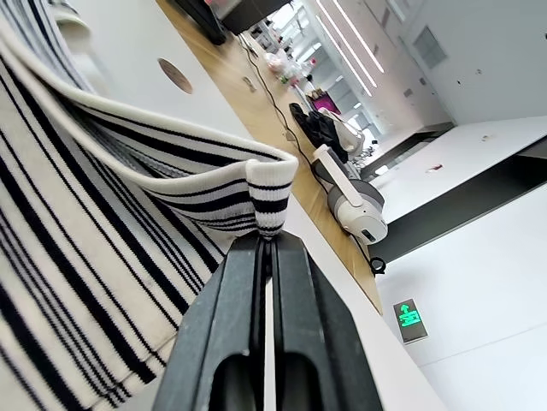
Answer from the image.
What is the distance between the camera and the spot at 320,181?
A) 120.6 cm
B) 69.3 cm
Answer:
B
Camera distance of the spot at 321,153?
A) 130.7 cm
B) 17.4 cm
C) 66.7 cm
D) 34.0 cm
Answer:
C
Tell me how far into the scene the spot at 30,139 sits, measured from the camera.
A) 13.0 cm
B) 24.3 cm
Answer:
A
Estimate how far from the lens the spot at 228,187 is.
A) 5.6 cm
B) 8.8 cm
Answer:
B
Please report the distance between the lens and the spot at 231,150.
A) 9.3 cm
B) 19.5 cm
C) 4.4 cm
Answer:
A
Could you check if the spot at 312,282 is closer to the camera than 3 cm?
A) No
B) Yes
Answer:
A
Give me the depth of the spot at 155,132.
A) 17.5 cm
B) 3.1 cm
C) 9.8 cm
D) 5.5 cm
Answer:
C
